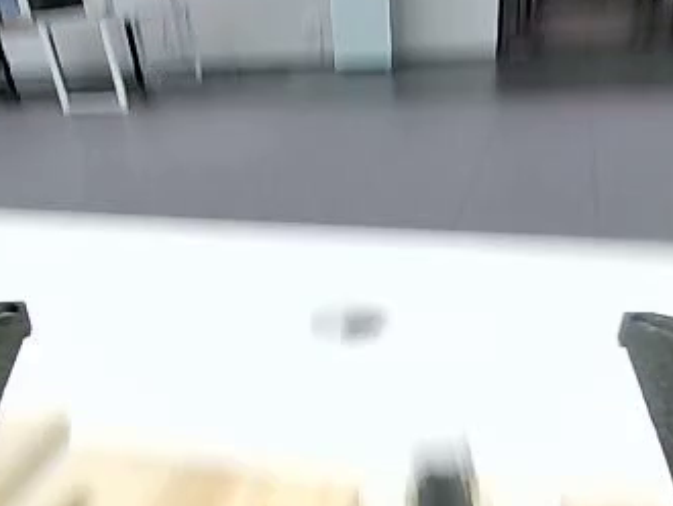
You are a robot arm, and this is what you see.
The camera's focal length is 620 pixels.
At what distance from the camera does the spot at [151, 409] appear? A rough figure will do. Looks like 35 cm.
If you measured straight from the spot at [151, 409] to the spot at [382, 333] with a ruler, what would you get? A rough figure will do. That's roughly 15 cm.
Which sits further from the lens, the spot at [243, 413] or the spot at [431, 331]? The spot at [431, 331] lies farther out.
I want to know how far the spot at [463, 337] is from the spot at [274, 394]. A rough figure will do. Approximately 13 cm.
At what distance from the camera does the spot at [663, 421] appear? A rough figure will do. 8 cm, roughly.
